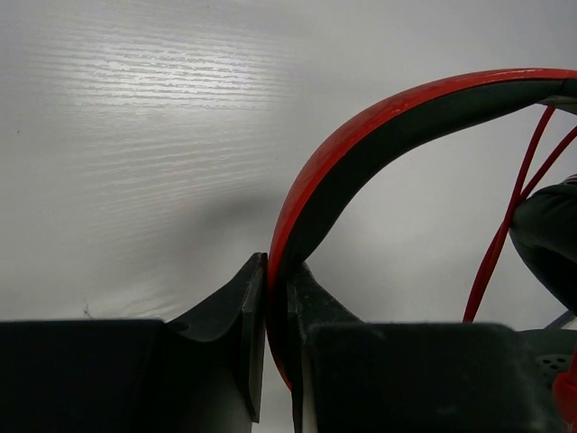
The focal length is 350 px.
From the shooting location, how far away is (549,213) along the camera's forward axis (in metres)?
0.137

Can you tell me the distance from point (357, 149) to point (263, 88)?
0.127 m

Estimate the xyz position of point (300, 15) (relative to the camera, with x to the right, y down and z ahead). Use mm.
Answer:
(6, -130, 221)

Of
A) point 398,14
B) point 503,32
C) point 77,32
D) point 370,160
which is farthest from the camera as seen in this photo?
point 503,32

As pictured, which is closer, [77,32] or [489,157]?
[77,32]

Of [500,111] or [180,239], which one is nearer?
[500,111]

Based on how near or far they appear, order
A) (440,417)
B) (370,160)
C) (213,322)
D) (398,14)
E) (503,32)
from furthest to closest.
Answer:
(503,32)
(398,14)
(370,160)
(213,322)
(440,417)

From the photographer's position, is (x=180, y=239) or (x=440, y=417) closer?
(x=440, y=417)

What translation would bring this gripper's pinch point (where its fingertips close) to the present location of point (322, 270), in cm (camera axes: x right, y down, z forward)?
(2.8, 1.8, 9.7)

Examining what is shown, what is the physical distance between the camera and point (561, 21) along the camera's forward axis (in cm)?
41.3

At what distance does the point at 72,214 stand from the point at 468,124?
0.168 meters

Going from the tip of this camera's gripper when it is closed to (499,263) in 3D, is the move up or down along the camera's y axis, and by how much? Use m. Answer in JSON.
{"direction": "down", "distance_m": 0.029}

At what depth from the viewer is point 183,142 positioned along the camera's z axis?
0.188 meters

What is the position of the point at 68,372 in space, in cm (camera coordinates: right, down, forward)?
(-2.0, 1.4, 3.2)

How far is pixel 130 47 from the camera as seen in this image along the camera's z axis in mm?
171

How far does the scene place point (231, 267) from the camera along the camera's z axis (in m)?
0.209

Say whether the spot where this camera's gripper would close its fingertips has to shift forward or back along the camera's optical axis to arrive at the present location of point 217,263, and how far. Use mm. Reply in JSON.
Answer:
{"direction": "forward", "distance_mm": 55}

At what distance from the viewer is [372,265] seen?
0.895ft

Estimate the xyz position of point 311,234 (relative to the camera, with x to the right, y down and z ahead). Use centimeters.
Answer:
(0.6, 0.4, 11.2)

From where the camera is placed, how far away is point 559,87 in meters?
0.105

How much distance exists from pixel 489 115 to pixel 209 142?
139 millimetres

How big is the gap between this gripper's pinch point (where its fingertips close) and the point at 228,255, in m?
0.066

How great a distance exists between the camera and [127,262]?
17.8 cm

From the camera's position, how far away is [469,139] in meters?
0.331

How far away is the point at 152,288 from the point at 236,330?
0.130 m

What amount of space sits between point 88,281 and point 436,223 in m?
0.271

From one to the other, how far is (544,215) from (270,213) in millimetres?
140
